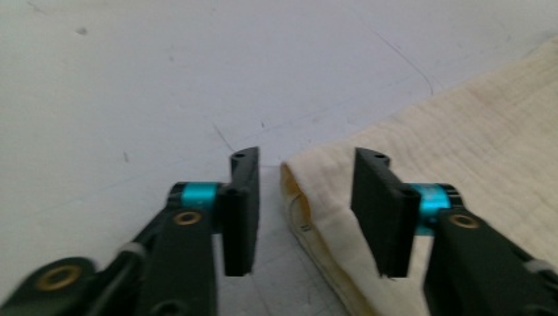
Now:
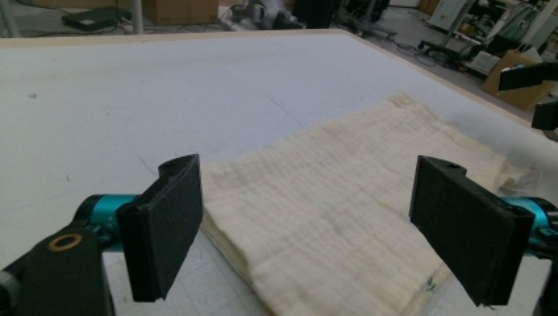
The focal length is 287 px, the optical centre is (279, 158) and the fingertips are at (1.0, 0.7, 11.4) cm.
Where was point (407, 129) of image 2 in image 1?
out of view
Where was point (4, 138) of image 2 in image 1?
[52, 93]
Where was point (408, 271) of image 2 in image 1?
out of view
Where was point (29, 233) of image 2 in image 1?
[82, 242]
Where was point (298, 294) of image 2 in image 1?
out of view
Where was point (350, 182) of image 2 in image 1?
[522, 186]
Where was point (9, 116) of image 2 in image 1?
[57, 60]
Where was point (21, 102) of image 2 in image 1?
[69, 39]
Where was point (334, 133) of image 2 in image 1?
[489, 100]
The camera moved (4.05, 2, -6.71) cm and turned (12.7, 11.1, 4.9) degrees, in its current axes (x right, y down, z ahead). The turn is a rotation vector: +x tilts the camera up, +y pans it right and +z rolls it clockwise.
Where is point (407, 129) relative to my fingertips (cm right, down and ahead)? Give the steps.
Match in image 1: out of view, so can't triangulate
Depth by eye: about 31.6 cm
Right of the camera = (x - centre x) * depth / focal length = (407 - 279) * 31.6 / 287 = 14.1 cm
Down from the camera = (y - centre y) * depth / focal length = (129 - 158) * 31.6 / 287 = -3.2 cm
From the fingertips = (right, down, depth) - fingertips = (14.1, -3.2, 31.6) - (1.0, 0.7, 11.4) = (13.1, -3.9, 20.2) cm
If I closed now, would that point be between the fingertips? no
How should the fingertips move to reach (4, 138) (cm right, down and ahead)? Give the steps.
Match in image 1: (52, 93)
Lens distortion: small
Corrected for the turn = (52, 93) rotated by (-12.7, -11.1, -4.9) degrees = (-53, 177)
Parallax in x = -53 - 4 = -57 px
Pixels from centre = -53 - 279 = -332 px
Depth = (focal length * move right - pixels from centre * move ahead) / parallax = (287 * 4.05 - (-332) * (-6.71)) / (-57) = (1162.35 - 2227.72) / (-57) = -1065.37 / (-57) = 18.7 cm
Right of the camera: about -18.1 cm
Down from the camera: about -1.3 cm
From the fingertips = (right, down, depth) - fingertips = (-18.1, -1.3, 18.7) - (1.0, 0.7, 11.4) = (-19.1, -2.0, 7.3) cm
If I closed now, would that point be between the fingertips? no
